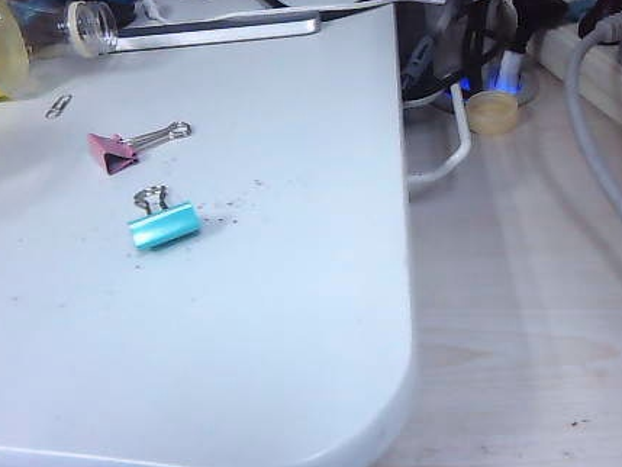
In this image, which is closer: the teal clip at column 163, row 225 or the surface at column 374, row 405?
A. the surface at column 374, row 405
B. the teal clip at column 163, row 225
A
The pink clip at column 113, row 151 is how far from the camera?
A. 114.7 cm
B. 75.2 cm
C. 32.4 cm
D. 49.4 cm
C
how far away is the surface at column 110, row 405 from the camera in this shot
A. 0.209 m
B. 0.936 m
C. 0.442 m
A
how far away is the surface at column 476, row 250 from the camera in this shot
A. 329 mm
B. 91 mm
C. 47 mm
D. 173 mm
A
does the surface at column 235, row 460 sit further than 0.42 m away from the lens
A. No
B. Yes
A
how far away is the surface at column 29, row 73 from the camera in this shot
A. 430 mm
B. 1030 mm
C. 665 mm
A
